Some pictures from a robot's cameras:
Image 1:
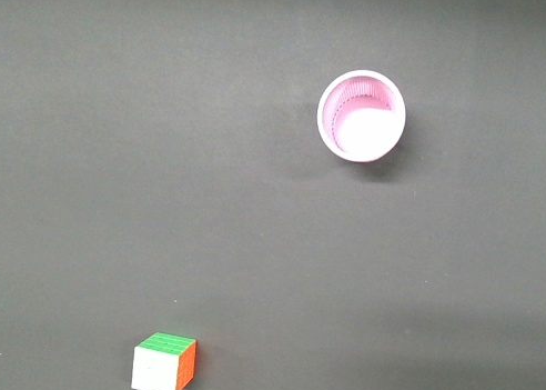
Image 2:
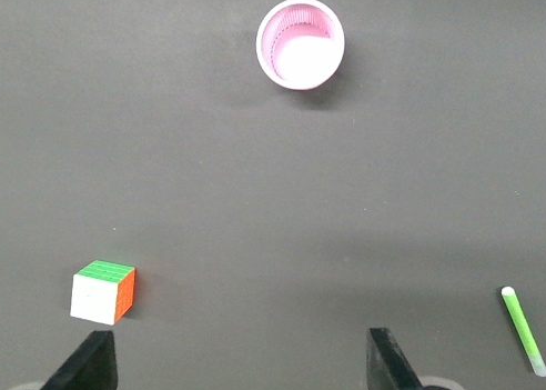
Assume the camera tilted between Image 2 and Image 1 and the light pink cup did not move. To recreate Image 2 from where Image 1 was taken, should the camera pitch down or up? down
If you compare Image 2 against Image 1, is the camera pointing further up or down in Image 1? up
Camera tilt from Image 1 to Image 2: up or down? down
